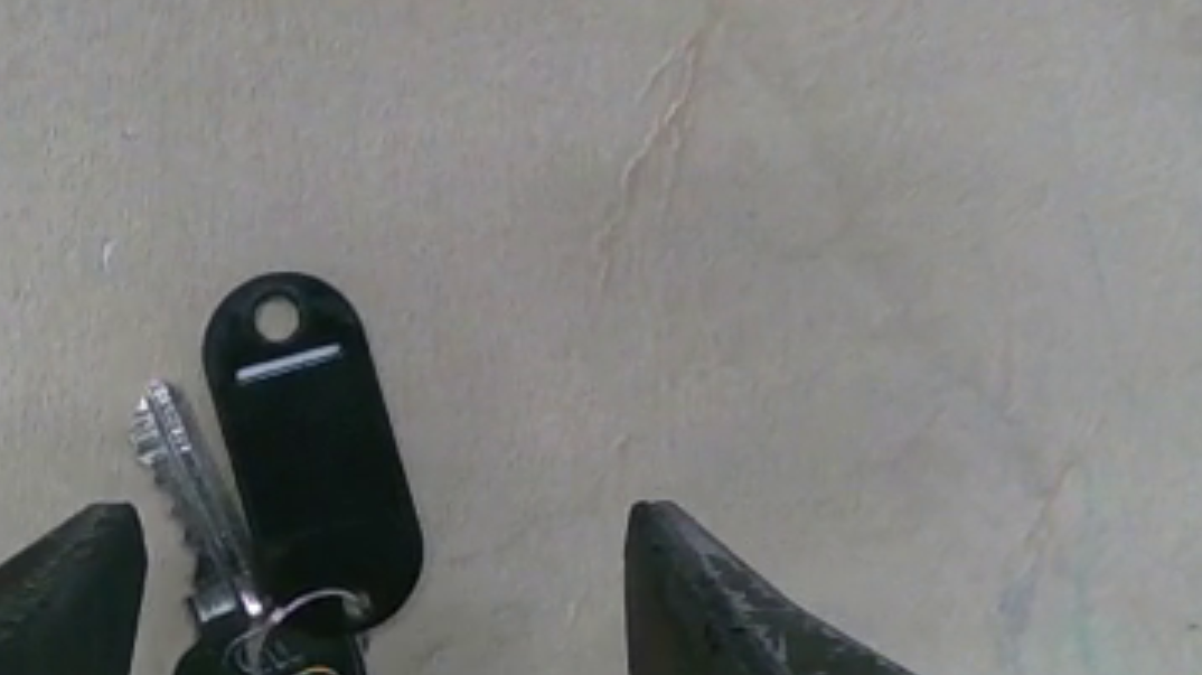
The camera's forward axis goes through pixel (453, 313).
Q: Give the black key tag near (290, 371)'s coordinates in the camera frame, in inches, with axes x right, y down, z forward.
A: (-0.9, 0.3, 6.9)
